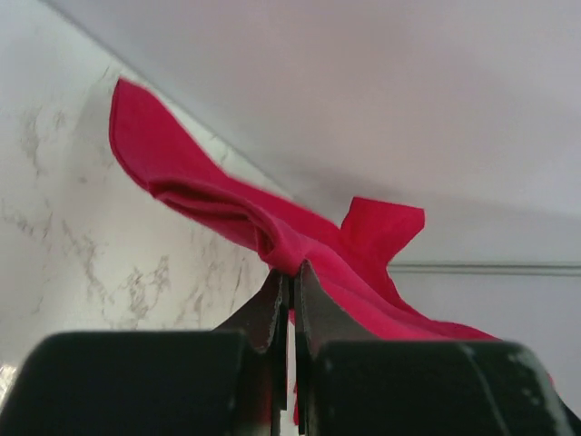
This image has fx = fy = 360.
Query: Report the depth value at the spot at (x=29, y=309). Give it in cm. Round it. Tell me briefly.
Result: The spot at (x=29, y=309) lies at roughly 37 centimeters from the camera.
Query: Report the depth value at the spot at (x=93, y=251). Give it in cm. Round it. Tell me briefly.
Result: The spot at (x=93, y=251) lies at roughly 43 centimeters from the camera.
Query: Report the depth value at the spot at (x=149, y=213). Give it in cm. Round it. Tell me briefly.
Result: The spot at (x=149, y=213) lies at roughly 49 centimeters from the camera.
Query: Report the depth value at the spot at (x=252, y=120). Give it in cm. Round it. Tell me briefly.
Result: The spot at (x=252, y=120) lies at roughly 55 centimeters from the camera.
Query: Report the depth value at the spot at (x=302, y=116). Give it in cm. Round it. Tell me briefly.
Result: The spot at (x=302, y=116) lies at roughly 52 centimeters from the camera.
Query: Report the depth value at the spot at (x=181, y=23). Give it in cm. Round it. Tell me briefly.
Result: The spot at (x=181, y=23) lies at roughly 40 centimeters from the camera.
